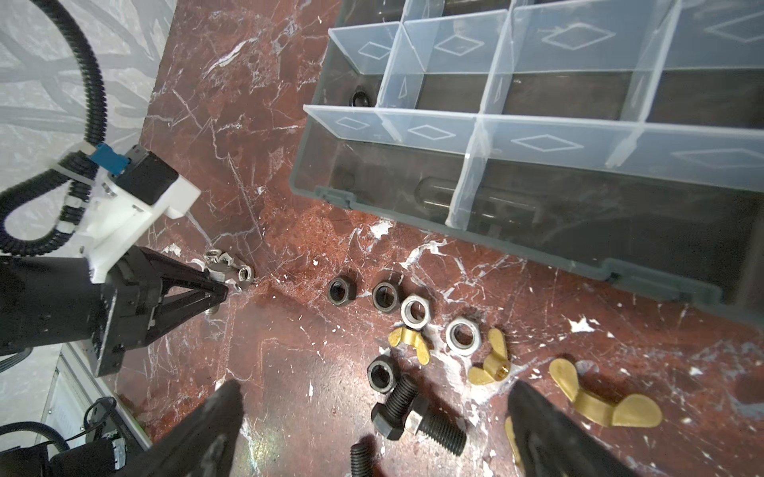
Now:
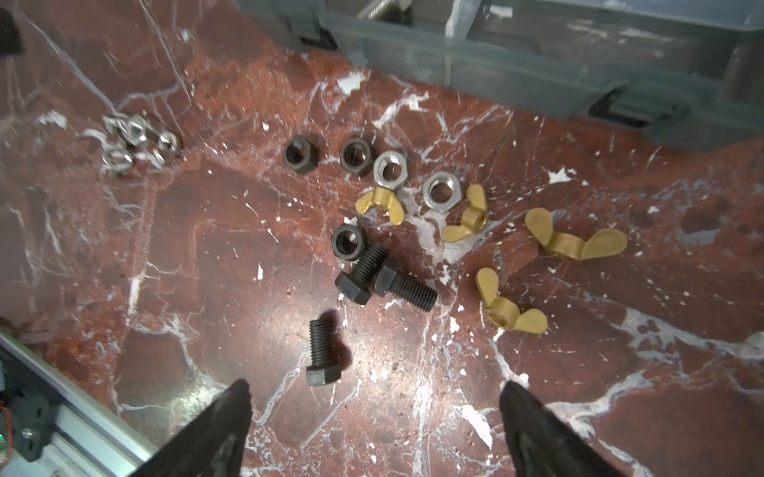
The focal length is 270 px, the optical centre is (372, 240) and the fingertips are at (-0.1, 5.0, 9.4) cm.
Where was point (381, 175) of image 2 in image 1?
[408, 313]
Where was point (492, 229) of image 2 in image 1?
[517, 374]
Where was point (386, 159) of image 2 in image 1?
[412, 302]
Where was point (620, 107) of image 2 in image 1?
[622, 286]
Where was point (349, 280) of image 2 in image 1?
[383, 418]
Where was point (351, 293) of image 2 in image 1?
[384, 431]
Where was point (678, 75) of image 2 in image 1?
[670, 275]
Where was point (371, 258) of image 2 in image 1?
[401, 396]
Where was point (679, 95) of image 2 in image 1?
[679, 289]
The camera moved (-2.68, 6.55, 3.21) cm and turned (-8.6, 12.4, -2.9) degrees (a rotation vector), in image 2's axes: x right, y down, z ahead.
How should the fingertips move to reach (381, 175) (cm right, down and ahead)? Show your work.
Match in image 1: (408, 313)
Lens distortion: small, but non-square pixels can throw off triangulation
Depth ≈ 19.1 cm
Right of the camera ≈ 0.7 cm
Down from the camera ≈ -4.3 cm
From the fingertips = (right, down, depth) - fingertips = (0.7, -4.3, 19.1) - (-0.1, 5.0, 9.4) = (0.8, -9.3, 9.7) cm
Would closing now pinch that exact spot? no
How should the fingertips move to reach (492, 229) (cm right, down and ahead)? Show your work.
Match in image 1: (517, 374)
Lens distortion: small, but non-square pixels can throw off triangulation
Depth ≈ 17.7 cm
Right of the camera = (x - centre x) × depth / focal length = (492 - 372) × 17.7 / 270 = 7.9 cm
Down from the camera = (y - centre y) × depth / focal length = (229 - 240) × 17.7 / 270 = -0.7 cm
From the fingertips = (right, down, depth) - fingertips = (7.9, -0.7, 17.7) - (-0.1, 5.0, 9.4) = (8.0, -5.7, 8.3) cm
Would closing now pinch that exact spot? no
